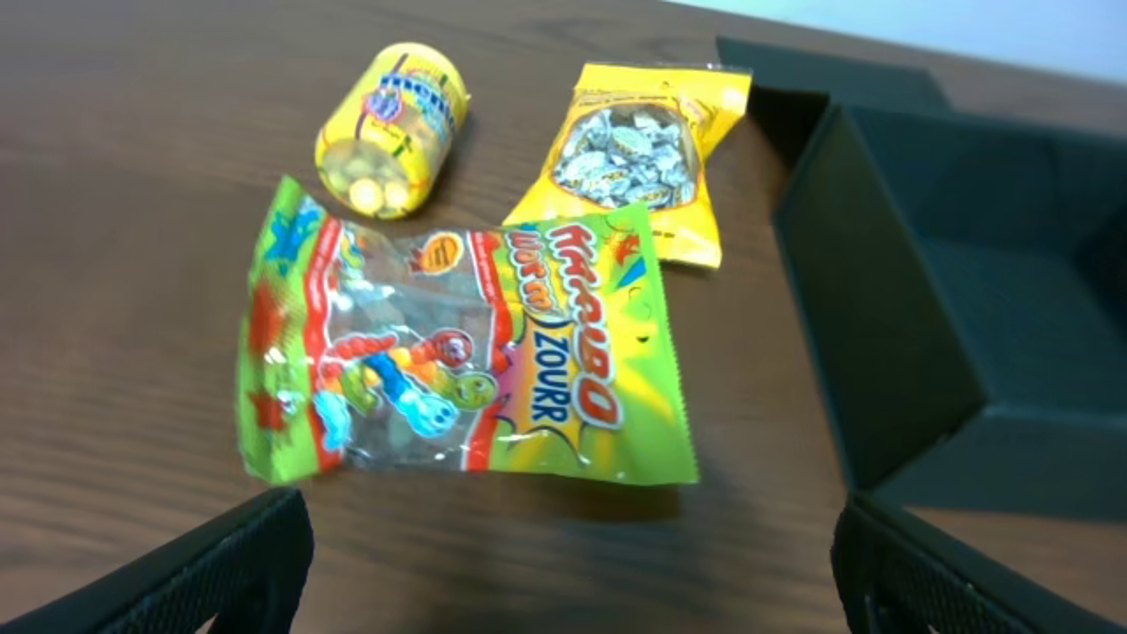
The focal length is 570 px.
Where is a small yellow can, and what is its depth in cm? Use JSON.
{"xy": [391, 129], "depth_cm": 26.5}
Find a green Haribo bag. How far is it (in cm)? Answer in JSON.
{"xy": [456, 344], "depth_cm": 23.0}
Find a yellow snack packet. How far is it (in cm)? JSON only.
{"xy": [643, 159], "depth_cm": 31.6}
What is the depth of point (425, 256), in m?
0.277
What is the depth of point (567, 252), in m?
0.269
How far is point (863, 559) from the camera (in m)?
0.086
